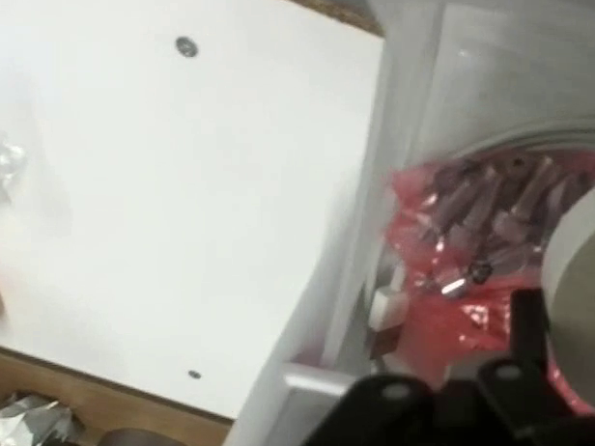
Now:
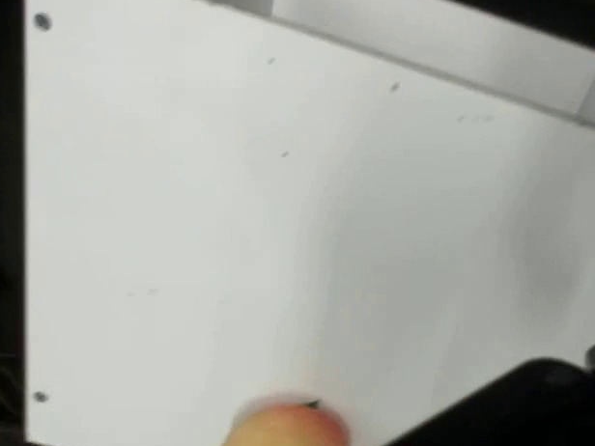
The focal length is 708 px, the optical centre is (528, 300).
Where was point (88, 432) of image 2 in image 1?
out of view
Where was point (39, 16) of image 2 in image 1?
out of view
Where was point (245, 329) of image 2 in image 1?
out of view
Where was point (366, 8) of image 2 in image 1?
out of view
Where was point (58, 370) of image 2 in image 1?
out of view
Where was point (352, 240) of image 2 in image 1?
out of view
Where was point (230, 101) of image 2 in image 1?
out of view
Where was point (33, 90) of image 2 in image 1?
out of view
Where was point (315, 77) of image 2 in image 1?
out of view
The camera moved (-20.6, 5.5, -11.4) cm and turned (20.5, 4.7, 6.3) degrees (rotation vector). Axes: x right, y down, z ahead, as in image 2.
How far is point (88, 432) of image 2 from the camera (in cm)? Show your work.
Match in image 1: out of view, so can't triangulate
Depth ≈ 44.1 cm
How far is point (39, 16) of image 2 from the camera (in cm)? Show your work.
Match in image 1: out of view, so can't triangulate
Depth ≈ 33.0 cm
